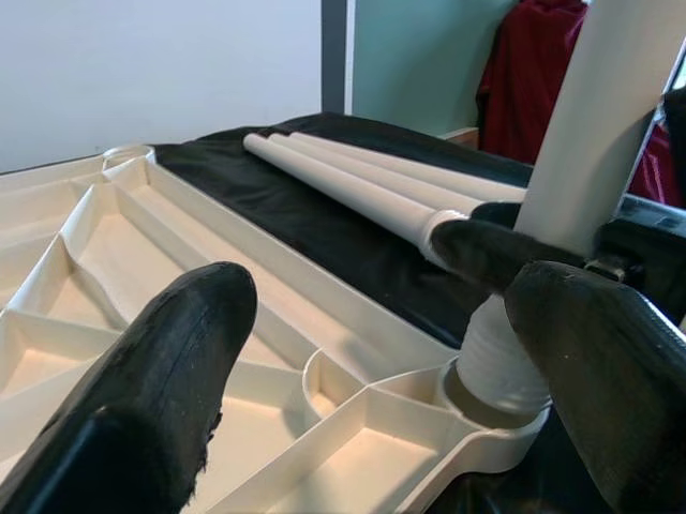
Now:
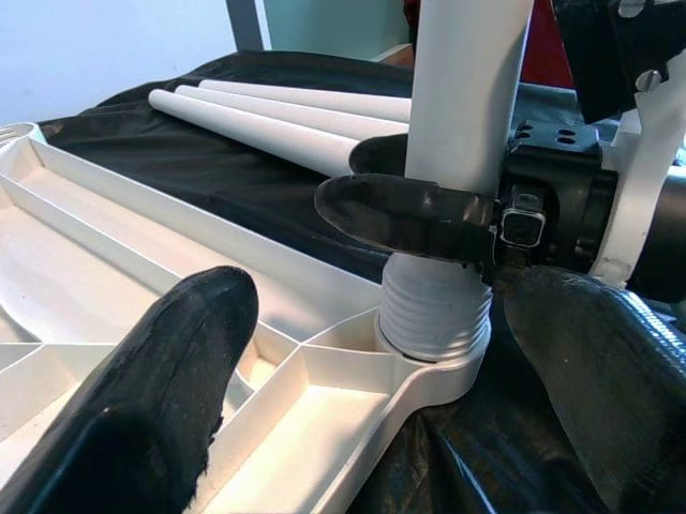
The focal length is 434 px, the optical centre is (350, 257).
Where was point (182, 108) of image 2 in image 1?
[273, 154]
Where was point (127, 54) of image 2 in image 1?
[229, 98]
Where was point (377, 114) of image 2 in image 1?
[449, 186]
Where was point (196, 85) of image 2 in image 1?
[287, 135]
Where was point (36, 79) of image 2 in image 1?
[151, 108]
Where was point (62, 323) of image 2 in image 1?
hidden
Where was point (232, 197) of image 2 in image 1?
[308, 240]
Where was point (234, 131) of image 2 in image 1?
[317, 182]
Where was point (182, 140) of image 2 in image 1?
[268, 182]
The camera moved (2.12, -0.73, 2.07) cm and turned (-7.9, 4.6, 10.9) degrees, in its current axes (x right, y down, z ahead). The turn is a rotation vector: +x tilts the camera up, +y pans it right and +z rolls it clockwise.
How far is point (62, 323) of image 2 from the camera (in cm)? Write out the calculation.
In image 1: hidden, so can't triangulate
Depth ≈ 24.0 cm
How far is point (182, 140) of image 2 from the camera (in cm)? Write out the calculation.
In image 1: (268, 182)
Lens distortion: small
Corrected for the turn = (268, 182) rotated by (7.9, -4.6, -10.9) degrees = (209, 138)
Parallax in x = 209 - 182 = 27 px
Pixels from centre = 209 - 350 = -141 px
Depth = (focal length * move right - pixels from centre * move ahead) / parallax = (434 * 2.12 - (-141) * 2.07) / 27 = (920.08 - (-291.87)) / 27 = 1211.95 / 27 = 44.9 cm
